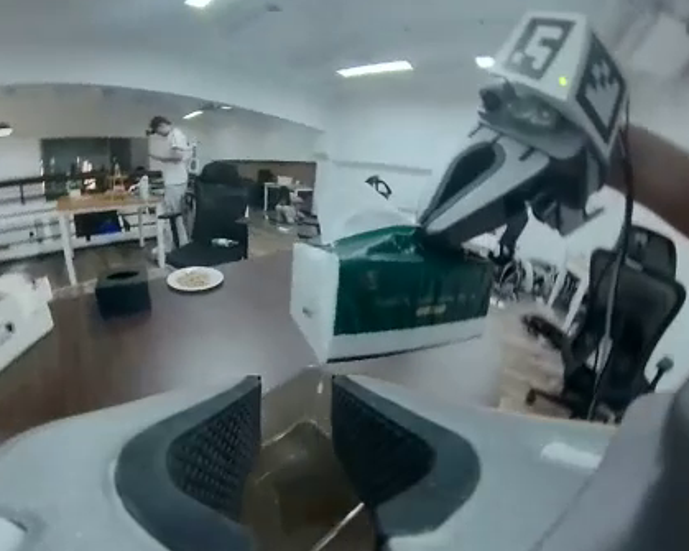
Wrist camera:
<question>Pixel (115, 196) from the pack at (413, 295), distance in millimeters? Roughly is fine.</question>
<answer>2745 mm</answer>
<question>Tell me if pixel (446, 291) is farther away than pixel (115, 196). Write 1 for yes and 0 for no.</question>
<answer>0</answer>
<question>What's the depth to pixel (134, 76) in millimeters? Roughly is fine.</question>
<answer>1815 mm</answer>
<question>How much distance separates the camera from the pack at (413, 295) in millimeters? Roughly is fine.</question>
<answer>171 mm</answer>
<question>If I drew a straight line from pixel (477, 158) to pixel (73, 206), how long would it be in millimeters? Roughly is fine.</question>
<answer>2643 mm</answer>
<question>Checking: how far is pixel (73, 206) from my camera right now in millimeters? Roughly is fine.</question>
<answer>1287 mm</answer>
